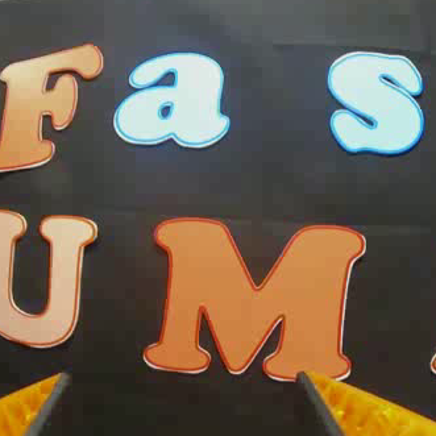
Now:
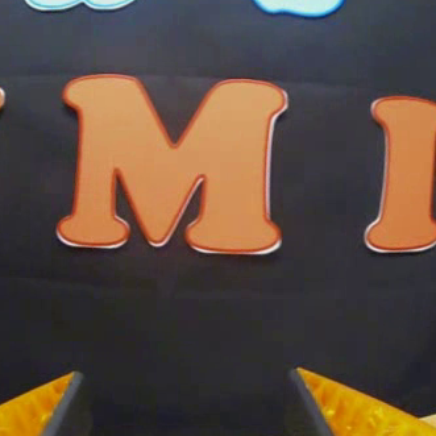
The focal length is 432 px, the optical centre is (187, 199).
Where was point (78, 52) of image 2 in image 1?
[167, 188]
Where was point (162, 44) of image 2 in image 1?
[247, 186]
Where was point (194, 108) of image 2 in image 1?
[277, 254]
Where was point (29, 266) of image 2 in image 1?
[114, 377]
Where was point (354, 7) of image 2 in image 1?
[432, 138]
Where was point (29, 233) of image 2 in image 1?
[117, 353]
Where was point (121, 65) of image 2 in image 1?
[209, 206]
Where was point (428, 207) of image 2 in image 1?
out of view
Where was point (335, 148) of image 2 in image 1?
[408, 284]
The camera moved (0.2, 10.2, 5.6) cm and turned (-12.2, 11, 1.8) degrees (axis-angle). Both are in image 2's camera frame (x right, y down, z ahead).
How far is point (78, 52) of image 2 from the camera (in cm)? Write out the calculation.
Match in image 1: (167, 188)
Lens distortion: too large to triangulate
Estimated depth ≈ 67.5 cm
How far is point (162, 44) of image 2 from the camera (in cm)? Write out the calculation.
Match in image 1: (247, 186)
Lens distortion: too large to triangulate
Estimated depth ≈ 67.1 cm
